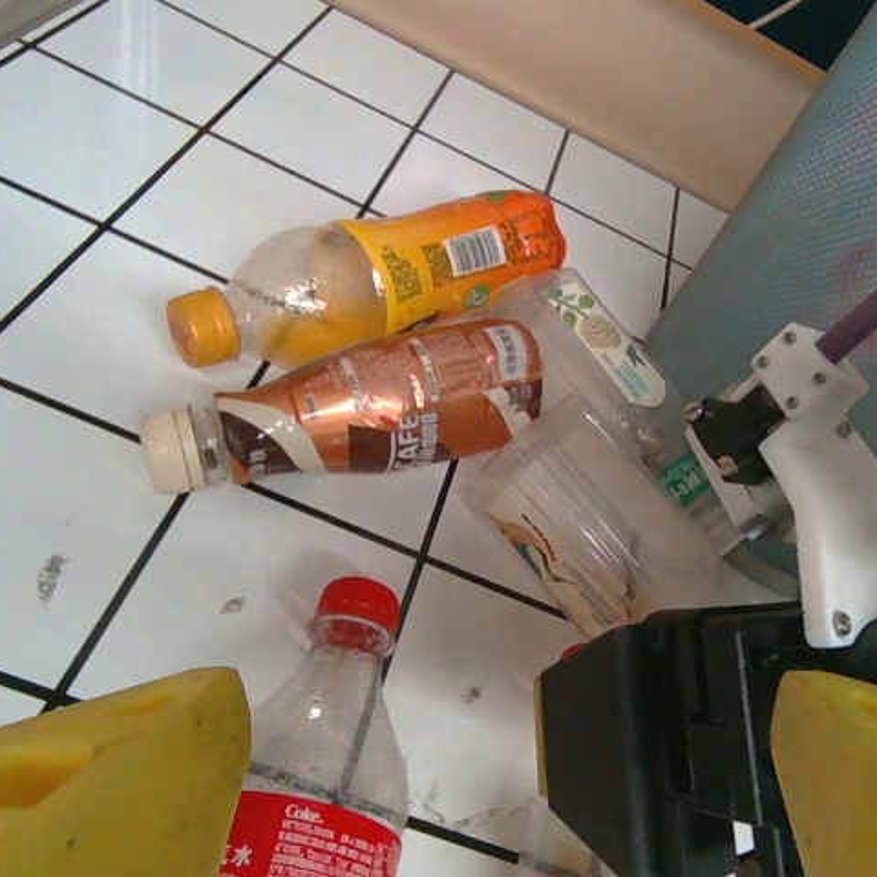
how far is the hand from the orange bottle at (377, 276) at the finger tips
Write numbers in words.

twenty-five centimetres

